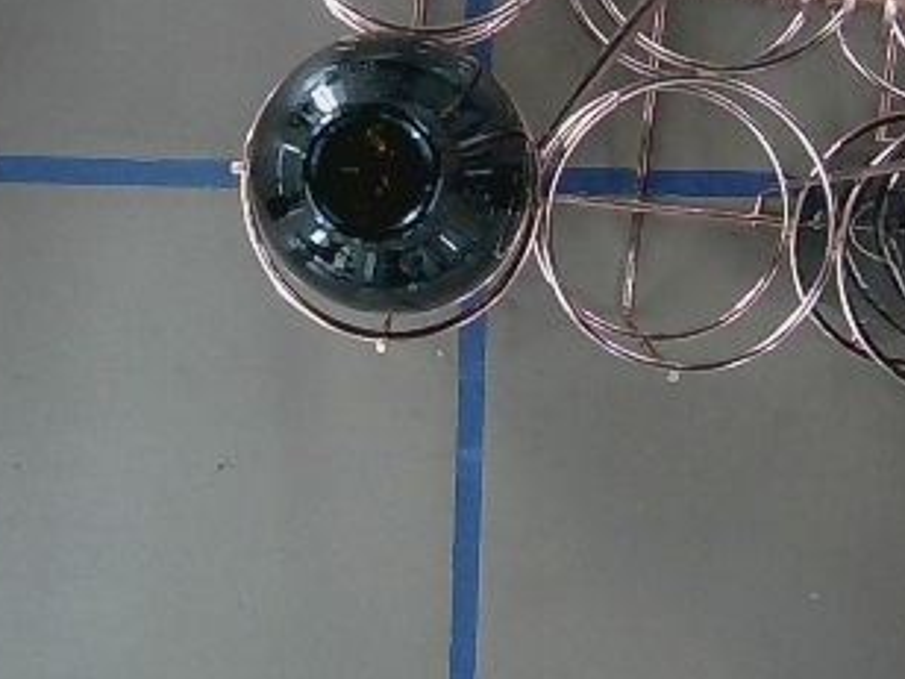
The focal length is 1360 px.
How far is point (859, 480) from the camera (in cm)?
52.4
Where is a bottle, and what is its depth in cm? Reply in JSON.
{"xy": [392, 171], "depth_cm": 24.6}
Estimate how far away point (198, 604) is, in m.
0.51
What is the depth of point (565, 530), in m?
0.52
